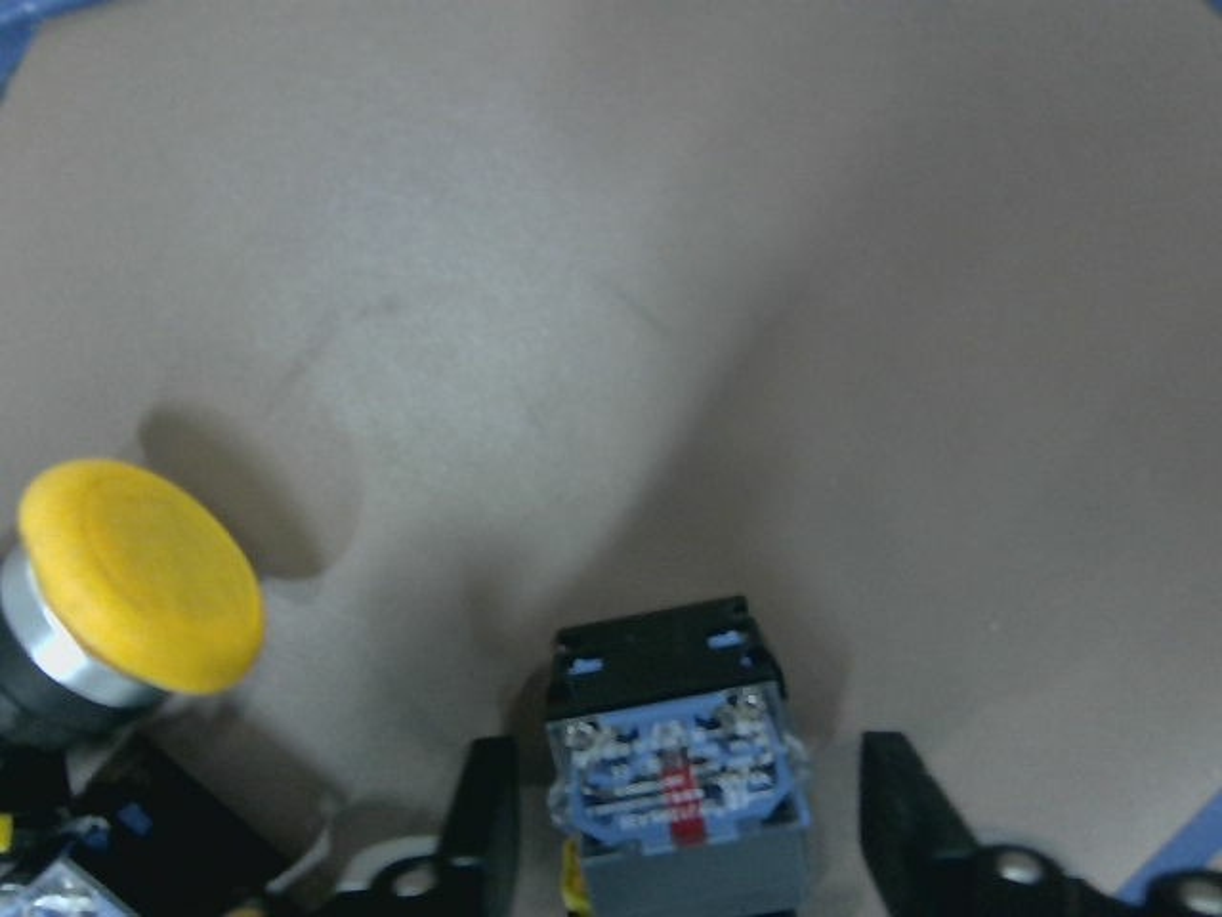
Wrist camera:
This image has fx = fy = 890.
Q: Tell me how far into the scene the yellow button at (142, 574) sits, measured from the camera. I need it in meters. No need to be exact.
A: About 0.12 m.
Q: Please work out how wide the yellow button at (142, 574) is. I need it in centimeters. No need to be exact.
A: About 4 cm.
